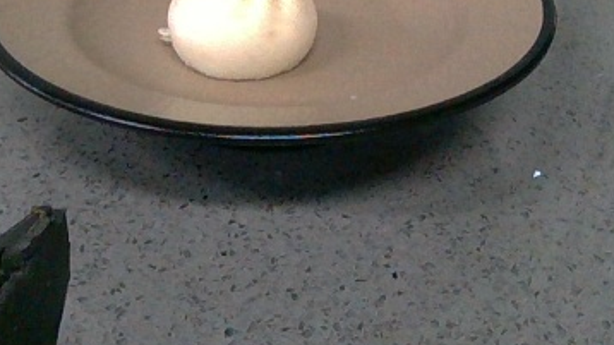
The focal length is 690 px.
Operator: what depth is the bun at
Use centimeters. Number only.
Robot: 24.7
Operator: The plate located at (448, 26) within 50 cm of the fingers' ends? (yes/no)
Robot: yes
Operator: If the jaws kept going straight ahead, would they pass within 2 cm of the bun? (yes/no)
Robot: no
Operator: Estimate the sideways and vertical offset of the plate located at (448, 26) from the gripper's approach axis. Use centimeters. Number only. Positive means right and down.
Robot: 6.3, 5.5
